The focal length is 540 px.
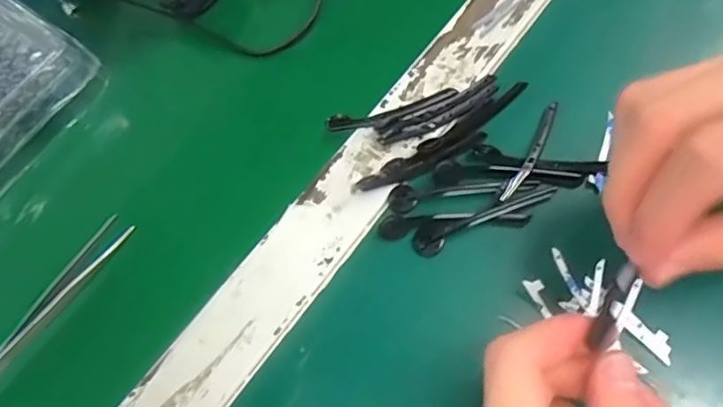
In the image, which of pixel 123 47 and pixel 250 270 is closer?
pixel 250 270

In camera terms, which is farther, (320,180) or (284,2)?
(284,2)

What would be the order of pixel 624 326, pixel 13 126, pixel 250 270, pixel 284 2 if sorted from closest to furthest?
pixel 624 326, pixel 250 270, pixel 13 126, pixel 284 2

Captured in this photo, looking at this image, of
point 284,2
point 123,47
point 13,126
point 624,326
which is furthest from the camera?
point 123,47

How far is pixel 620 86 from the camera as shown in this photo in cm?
41.3

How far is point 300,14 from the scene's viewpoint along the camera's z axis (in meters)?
0.395

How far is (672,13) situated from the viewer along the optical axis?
0.372m

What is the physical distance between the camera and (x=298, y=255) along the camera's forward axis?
10.56 inches

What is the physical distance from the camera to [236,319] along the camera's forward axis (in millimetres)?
258

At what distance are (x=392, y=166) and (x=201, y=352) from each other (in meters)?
0.130

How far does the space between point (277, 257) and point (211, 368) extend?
0.060 m

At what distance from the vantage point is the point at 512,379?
0.175 metres

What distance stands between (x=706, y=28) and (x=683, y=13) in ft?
0.060

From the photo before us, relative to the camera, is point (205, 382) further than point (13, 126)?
No

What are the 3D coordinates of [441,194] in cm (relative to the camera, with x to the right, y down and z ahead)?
(4.1, -0.5, 27.3)

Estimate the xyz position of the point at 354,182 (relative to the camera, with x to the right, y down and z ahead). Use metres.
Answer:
(-0.003, -0.011, 0.284)

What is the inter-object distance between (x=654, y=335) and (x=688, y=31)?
24.4 cm

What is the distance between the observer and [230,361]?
25.1 centimetres

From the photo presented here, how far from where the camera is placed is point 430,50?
31.7 centimetres

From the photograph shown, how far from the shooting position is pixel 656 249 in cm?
18.9

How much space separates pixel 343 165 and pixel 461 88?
80 mm

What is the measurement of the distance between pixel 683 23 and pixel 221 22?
0.320 m

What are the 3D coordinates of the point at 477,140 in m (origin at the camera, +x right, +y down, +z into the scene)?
(0.061, -0.033, 0.285)
